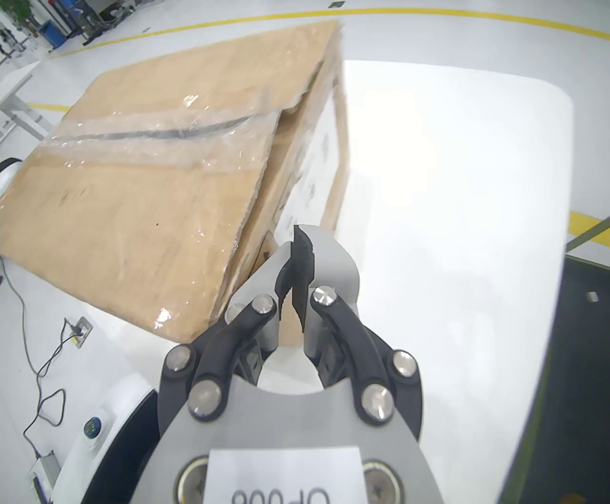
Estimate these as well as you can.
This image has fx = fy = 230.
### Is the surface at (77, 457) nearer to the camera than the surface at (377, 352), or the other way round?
the surface at (377, 352)

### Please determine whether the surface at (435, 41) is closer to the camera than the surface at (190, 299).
nope

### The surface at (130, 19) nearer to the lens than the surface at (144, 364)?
nope

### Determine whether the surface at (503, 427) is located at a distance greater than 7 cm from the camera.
yep

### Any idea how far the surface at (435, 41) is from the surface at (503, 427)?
~191.6 cm

